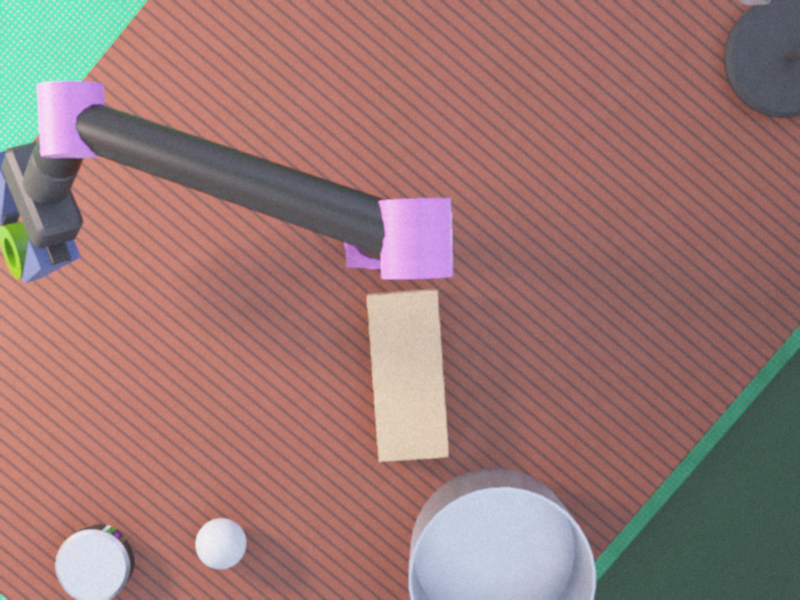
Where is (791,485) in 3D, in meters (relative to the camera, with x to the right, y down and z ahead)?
(0.553, 0.262, 1.595)

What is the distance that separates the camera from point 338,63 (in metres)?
1.289

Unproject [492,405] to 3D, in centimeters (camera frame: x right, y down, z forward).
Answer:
(10.7, 12.2, 131.2)

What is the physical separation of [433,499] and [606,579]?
76.5cm

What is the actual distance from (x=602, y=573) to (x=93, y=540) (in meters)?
1.000

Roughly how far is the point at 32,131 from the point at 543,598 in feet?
3.889

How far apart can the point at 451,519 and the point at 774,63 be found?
25.04 inches

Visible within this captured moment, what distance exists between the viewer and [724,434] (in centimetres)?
195.3

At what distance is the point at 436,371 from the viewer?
1.268m

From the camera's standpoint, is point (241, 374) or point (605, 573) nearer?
point (241, 374)

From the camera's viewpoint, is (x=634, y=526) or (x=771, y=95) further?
(x=634, y=526)

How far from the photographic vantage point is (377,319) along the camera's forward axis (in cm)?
126.5

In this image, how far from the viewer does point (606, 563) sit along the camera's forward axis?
196.8cm

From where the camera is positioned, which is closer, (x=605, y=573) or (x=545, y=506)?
(x=545, y=506)

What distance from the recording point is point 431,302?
1.264 m

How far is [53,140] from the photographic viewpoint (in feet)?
2.920

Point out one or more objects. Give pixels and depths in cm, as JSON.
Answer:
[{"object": "box", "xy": [407, 375], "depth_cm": 126.9}]

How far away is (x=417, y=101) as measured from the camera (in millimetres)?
1292
